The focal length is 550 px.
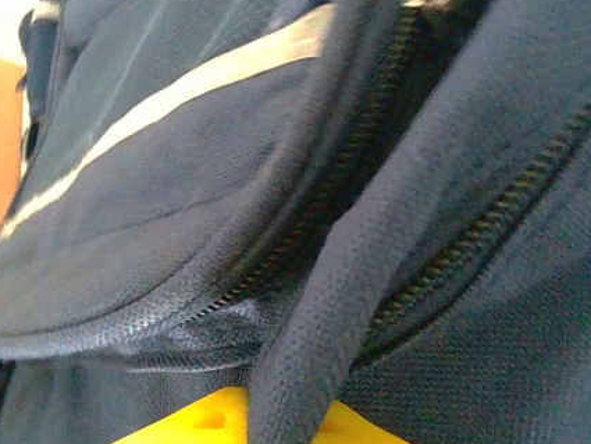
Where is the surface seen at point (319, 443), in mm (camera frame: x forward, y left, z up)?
(74, -3, -30)

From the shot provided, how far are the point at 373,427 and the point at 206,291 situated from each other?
3.5 cm

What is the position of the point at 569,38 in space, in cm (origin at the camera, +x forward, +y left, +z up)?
(8.6, -4.2, 2.8)

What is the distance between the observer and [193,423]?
0.261 ft

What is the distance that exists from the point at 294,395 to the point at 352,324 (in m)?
0.012

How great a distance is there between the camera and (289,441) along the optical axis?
0.068 meters

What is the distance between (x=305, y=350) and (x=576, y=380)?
6.8 centimetres

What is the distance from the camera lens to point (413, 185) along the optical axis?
7.6 centimetres

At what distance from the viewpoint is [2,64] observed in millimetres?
453

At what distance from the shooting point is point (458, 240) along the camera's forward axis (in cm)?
9.2

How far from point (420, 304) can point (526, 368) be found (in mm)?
29

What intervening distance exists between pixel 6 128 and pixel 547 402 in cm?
46.1

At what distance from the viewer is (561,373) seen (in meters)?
0.109

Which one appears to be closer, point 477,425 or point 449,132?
point 449,132

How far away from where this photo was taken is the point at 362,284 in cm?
7.3

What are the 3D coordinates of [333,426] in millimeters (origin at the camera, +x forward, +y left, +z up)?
(79, -5, -29)

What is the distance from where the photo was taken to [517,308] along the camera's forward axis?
0.106 meters

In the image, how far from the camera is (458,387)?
0.105 meters

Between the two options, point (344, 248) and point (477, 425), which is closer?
point (344, 248)
